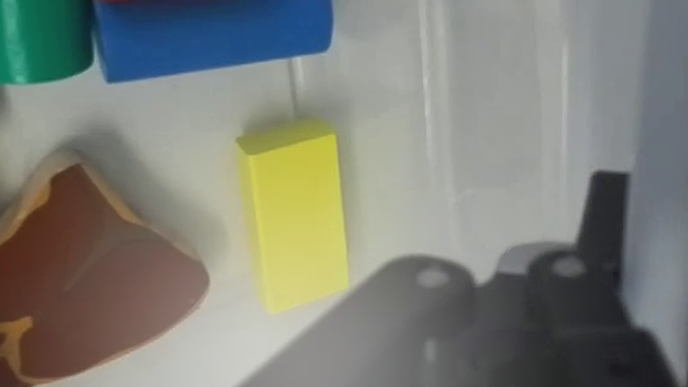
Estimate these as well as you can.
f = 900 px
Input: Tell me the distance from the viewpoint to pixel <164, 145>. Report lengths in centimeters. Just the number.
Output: 28.3
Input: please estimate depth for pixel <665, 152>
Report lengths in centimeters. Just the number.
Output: 11.6
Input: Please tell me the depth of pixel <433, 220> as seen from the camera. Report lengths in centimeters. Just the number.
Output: 33.9
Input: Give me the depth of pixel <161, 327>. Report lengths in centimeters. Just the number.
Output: 29.4
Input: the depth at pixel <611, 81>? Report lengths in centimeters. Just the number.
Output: 34.5
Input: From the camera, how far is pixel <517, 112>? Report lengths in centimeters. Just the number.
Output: 33.4
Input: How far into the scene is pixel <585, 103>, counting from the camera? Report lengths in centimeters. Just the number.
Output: 34.5
